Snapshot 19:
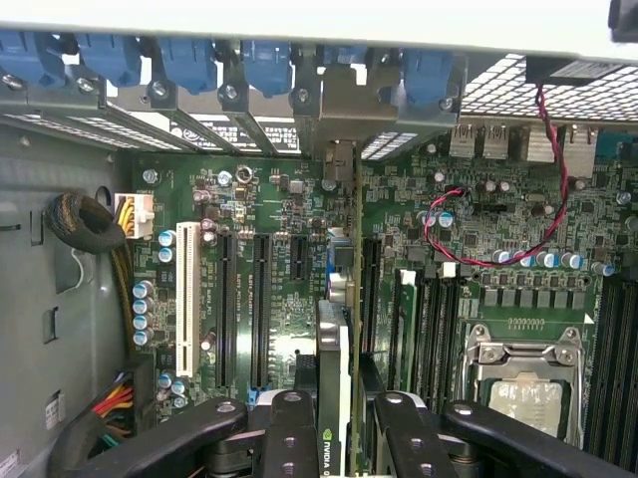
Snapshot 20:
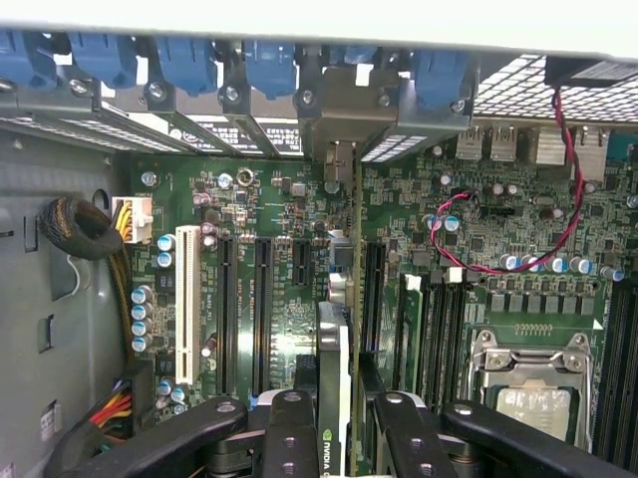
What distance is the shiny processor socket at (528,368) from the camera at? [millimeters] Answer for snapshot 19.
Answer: 229 millimetres or so.
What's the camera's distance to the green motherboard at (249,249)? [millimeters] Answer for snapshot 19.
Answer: That's 224 millimetres.
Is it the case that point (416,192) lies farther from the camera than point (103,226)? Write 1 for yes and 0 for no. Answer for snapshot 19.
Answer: 1
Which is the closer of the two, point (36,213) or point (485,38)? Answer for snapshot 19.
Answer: Closer: point (485,38)
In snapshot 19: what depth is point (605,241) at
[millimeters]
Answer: Depth: 227 millimetres.
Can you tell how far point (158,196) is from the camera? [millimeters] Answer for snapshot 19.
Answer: I'd estimate 220 millimetres.
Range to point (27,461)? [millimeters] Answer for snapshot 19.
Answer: I'd say 157 millimetres.
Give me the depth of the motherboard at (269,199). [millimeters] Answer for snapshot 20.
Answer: Approximately 216 millimetres.
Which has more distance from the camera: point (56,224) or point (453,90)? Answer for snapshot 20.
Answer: Point (56,224) is more distant.
